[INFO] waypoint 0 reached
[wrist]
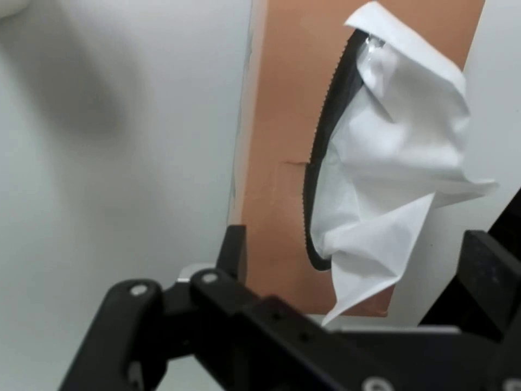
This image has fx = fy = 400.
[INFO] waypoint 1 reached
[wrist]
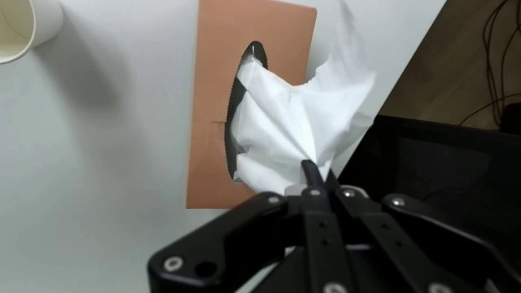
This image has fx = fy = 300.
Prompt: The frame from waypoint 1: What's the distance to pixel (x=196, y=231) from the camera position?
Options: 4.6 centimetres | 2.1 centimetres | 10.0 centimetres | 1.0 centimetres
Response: 10.0 centimetres

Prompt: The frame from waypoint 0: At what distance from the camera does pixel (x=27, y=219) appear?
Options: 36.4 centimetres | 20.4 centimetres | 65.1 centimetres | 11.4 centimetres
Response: 36.4 centimetres

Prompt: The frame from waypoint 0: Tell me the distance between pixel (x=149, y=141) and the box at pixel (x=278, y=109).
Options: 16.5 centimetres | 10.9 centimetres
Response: 16.5 centimetres

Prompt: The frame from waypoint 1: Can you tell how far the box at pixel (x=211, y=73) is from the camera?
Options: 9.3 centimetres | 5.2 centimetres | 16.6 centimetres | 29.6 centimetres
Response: 29.6 centimetres

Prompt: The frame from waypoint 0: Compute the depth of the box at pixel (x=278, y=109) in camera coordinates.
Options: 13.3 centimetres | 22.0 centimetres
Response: 22.0 centimetres

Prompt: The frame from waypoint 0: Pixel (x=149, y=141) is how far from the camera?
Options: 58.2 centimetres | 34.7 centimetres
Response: 34.7 centimetres

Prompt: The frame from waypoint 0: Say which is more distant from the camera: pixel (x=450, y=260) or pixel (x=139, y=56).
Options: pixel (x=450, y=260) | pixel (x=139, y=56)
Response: pixel (x=450, y=260)

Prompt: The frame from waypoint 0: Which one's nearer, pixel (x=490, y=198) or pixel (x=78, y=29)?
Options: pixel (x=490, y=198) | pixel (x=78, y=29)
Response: pixel (x=78, y=29)

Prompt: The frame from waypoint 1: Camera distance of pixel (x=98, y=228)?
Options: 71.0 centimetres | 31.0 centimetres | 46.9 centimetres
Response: 46.9 centimetres

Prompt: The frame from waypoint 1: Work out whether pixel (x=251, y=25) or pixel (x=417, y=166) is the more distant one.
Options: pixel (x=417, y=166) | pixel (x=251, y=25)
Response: pixel (x=417, y=166)

